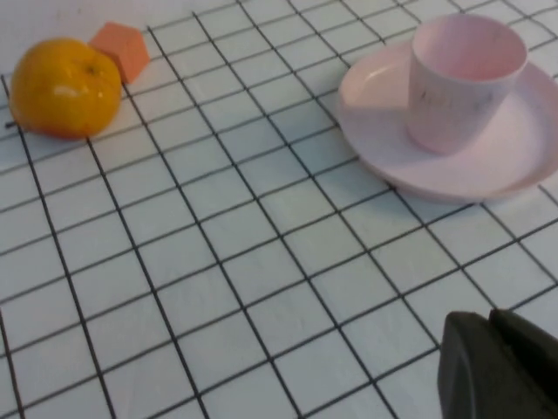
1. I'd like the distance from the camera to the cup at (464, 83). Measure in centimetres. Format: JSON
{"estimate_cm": 35.1}
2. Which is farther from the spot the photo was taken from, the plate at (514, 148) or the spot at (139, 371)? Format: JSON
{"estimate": "plate at (514, 148)"}
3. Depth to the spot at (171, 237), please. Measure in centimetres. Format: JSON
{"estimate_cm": 38.3}
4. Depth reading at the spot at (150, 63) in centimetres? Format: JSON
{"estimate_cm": 50.0}
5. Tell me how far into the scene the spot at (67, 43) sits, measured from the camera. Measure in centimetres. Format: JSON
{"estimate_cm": 40.3}
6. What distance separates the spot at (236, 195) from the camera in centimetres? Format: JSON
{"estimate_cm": 40.5}
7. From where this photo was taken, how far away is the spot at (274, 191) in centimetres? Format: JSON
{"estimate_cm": 40.6}
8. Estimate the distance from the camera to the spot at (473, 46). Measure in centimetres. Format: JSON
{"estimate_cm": 39.7}
